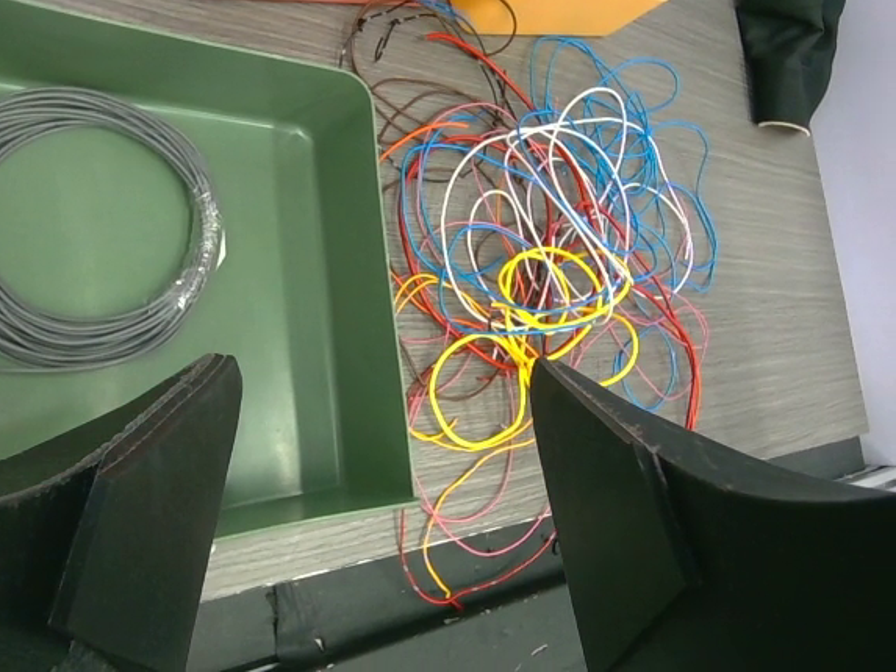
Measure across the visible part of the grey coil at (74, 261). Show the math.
Real size ≈ 11.7 cm
Edges: (26, 91), (105, 366)
Size in pixels = √((105 − 26)² + (366 − 91)²) = 286 px
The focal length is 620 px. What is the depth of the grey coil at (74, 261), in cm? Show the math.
Distance from the camera = focal length × real size / size in pixels = 620 × 11.7 / 286 = 25.4 cm
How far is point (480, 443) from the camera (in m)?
0.357
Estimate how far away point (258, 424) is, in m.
0.290
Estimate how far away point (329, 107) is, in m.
0.306
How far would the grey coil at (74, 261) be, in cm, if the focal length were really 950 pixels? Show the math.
Distance from the camera = focal length × real size / size in pixels = 950 × 11.7 / 286 = 38.9 cm
